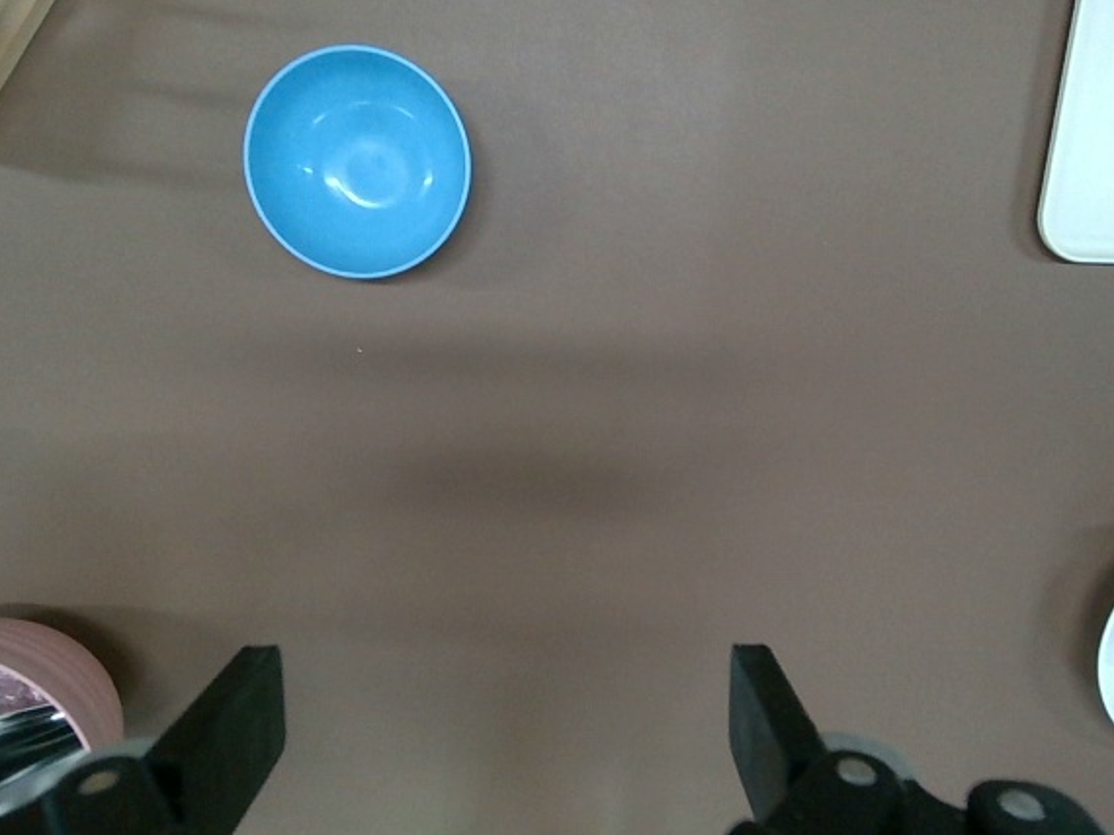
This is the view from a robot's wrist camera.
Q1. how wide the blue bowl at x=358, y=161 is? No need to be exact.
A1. approx. 138mm

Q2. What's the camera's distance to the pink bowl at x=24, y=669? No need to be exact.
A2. approx. 486mm

